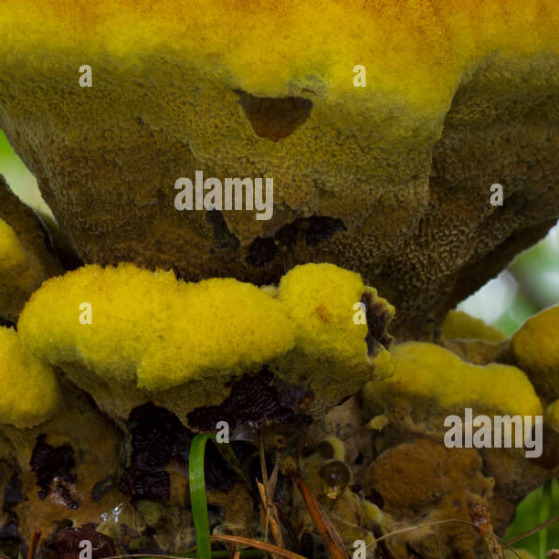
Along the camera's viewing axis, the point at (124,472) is 27.4 centimetres out.
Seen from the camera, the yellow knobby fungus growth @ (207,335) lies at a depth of 24.0 centimetres.
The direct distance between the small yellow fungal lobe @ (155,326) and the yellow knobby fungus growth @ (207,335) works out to 0.9 centimetres.
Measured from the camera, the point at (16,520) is 28.2 centimetres away.
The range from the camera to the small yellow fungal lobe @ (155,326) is 24.2 centimetres.
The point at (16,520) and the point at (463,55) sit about 12.7 centimetres from each other.
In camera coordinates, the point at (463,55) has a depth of 23.9 centimetres.
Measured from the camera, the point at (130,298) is 24.4 centimetres away.
